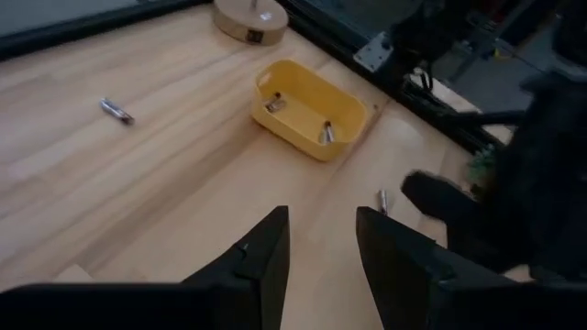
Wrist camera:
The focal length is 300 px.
Prompt: left or right of the jaws: the copper-tipped battery at x=111, y=108
Use a full sentence.
Response: Compared with the jaws, the copper-tipped battery at x=111, y=108 is off to the left.

Prompt: Tell me the along-axis distance from the gripper's tips to the copper-tipped battery at x=111, y=108. Answer in centimeters. Use a full sentence.
Response: In the gripper's forward direction, the gap from the tips to the copper-tipped battery at x=111, y=108 measures 25.5 centimetres.

Prompt: Distance the end effector must still advance to draw even with the yellow tray at x=316, y=104 in centimeters? Use a full sentence.
Response: The forward distance from the fingertips along the gripper's pointing direction to the yellow tray at x=316, y=104 is 37.5 centimetres.

